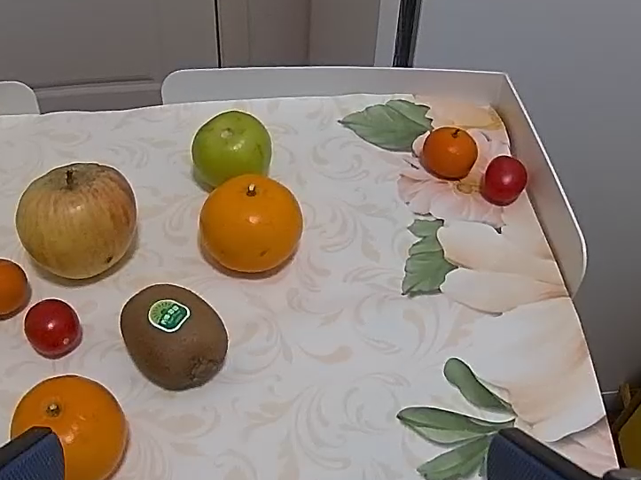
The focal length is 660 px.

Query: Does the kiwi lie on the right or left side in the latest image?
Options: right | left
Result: left
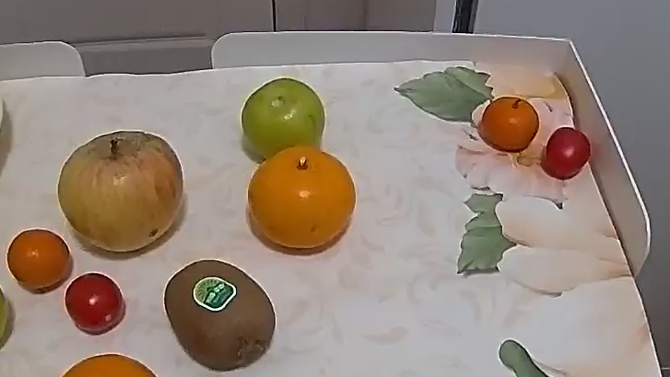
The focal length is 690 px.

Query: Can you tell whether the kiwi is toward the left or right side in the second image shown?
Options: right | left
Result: left
